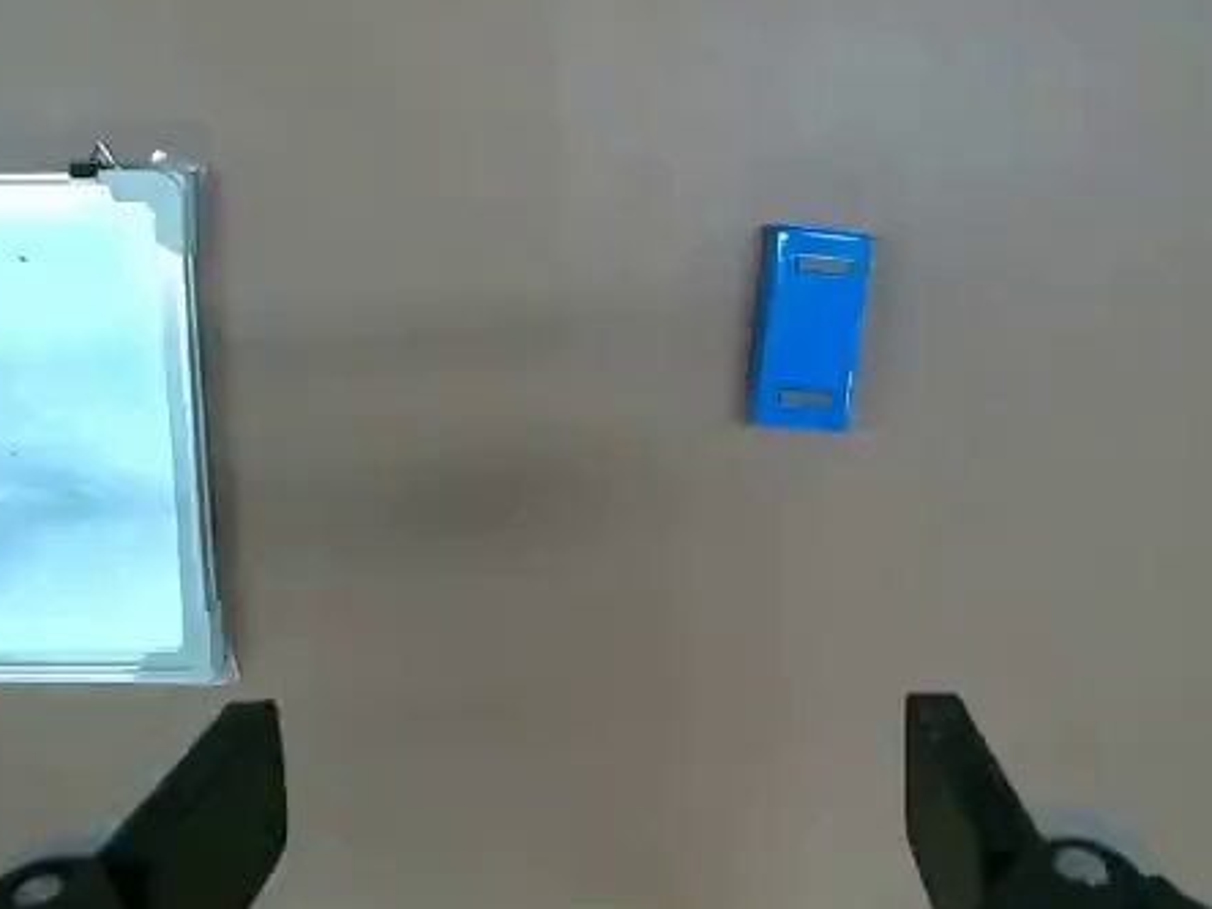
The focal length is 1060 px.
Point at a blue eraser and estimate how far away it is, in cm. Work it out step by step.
Position in the image: (812, 266)
Edge pixels: (799, 428), (818, 230)
Size in the image = √((818 − 799)² + (428 − 230)²) = 199 px
Physical size ≈ 10.7 cm
Distance from the camera = focal length × physical size / size in the image = 1060 × 10.7 / 199 = 57.0 cm
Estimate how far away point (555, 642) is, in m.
0.62
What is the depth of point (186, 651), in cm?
61.0
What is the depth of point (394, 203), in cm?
58.8
